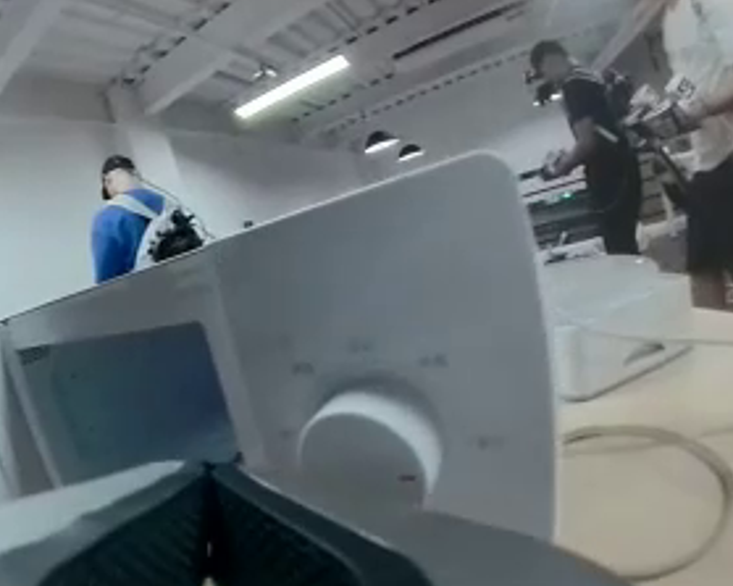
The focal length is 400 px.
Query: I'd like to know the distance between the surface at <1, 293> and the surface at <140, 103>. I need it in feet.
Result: Around 7.4 feet.
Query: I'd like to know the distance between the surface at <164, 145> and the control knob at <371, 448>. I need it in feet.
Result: Around 13.0 feet.
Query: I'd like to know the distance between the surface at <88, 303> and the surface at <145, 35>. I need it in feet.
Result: Around 11.1 feet.
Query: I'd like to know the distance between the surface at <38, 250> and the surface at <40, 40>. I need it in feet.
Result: Around 5.2 feet.
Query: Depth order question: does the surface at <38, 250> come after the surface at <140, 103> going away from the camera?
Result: No.
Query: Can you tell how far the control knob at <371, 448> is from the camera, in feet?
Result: Around 0.4 feet.
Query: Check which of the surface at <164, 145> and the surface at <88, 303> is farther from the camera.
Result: The surface at <164, 145>.
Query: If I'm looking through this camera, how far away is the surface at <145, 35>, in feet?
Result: Around 8.0 feet.
